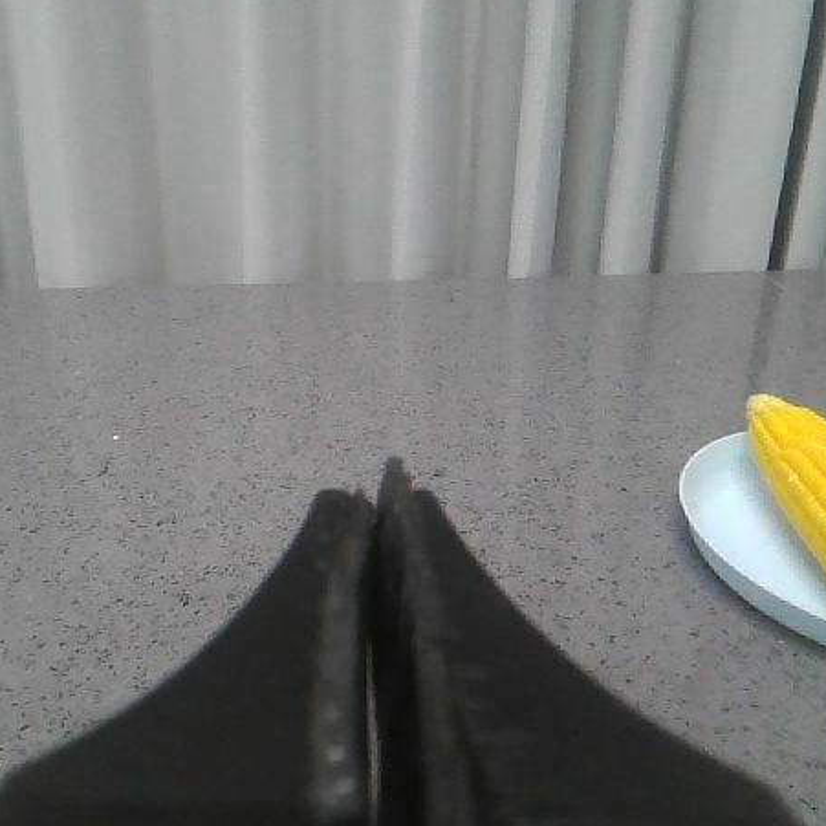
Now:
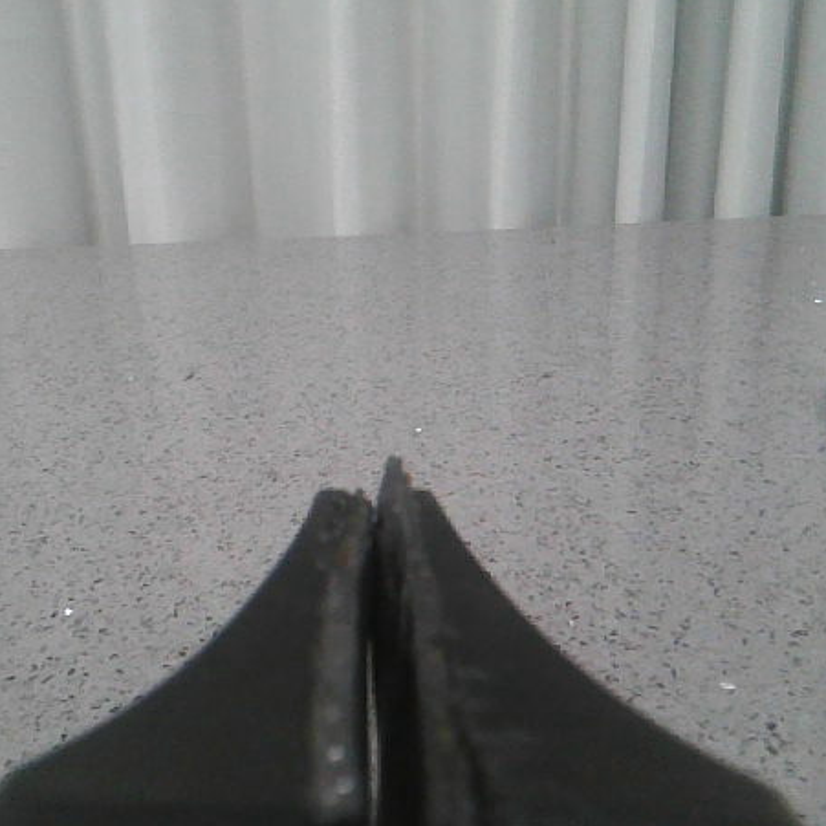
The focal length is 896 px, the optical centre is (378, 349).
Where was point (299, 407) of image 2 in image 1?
[209, 510]
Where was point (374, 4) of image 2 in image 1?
[285, 62]
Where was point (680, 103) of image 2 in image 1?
[572, 164]
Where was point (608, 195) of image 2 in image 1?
[505, 246]
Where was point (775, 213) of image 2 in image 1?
[654, 270]
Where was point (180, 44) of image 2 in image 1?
[90, 93]
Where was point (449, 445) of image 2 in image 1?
hidden
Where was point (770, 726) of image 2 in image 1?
out of view
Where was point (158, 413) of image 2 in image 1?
[74, 517]
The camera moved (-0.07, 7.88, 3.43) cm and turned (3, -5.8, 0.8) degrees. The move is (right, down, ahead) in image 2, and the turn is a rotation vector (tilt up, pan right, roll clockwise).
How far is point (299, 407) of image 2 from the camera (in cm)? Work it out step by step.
In image 1: (209, 510)
Lens distortion: small
Without the rotation = (209, 510) rotated by (-3, 5.8, -0.8) degrees = (303, 558)
Disparity in y = 558 - 407 = 151 px
Pixels from centre = 558 - 349 = 209 px
Depth = (focal length * move down - pixels from centre * move ahead) / disparity = (896 * 7.88 - 209 * 3.43) / 151 = (7060.48 - 716.87) / 151 = 6343.61 / 151 = 42.0 cm
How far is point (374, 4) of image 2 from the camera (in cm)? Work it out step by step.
In image 1: (285, 62)
Lens distortion: small
Without the rotation = (285, 62) rotated by (-3, 5.8, -0.8) degrees = (373, 115)
Disparity in y = 115 - 4 = 111 px
Pixels from centre = 115 - 349 = -234 px
Depth = (focal length * move down - pixels from centre * move ahead) / disparity = (896 * 7.88 - (-234) * 3.43) / 111 = (7060.48 - (-802.62)) / 111 = 7863.1 / 111 = 70.8 cm
